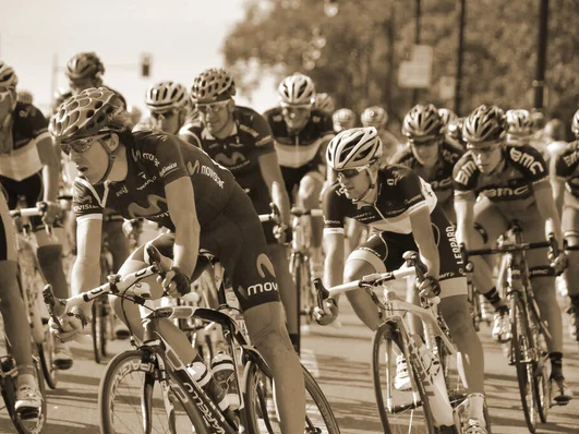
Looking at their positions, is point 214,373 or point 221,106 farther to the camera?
point 221,106

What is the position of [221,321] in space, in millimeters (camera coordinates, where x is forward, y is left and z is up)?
(12874, 325, -501)

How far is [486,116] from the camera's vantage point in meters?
18.9

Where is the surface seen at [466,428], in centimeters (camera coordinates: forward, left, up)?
(1486, -98, -117)

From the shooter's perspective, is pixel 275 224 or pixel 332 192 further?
pixel 275 224

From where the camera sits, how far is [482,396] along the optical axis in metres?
15.2

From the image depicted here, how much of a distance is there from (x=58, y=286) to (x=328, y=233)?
5097 millimetres

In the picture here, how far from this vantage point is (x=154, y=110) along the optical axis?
21653 mm

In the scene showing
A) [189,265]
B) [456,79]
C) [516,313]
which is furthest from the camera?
[456,79]

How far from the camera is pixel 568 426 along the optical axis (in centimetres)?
1840

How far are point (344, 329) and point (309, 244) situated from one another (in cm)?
291

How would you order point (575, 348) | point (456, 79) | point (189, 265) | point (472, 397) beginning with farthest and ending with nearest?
point (456, 79), point (575, 348), point (472, 397), point (189, 265)

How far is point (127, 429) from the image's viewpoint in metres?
11.8

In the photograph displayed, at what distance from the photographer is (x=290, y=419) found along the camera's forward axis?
41.9ft

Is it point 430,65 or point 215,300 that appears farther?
point 430,65

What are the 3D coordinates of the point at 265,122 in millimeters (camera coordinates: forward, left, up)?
(20109, 180, 709)

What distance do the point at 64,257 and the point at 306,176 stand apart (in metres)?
2.55

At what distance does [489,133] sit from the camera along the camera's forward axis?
1901 centimetres

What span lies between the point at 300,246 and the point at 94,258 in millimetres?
11698

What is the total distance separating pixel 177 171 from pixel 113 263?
32.1ft

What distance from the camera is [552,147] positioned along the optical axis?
29026 mm

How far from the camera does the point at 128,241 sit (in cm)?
2204

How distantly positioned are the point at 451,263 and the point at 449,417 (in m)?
2.08
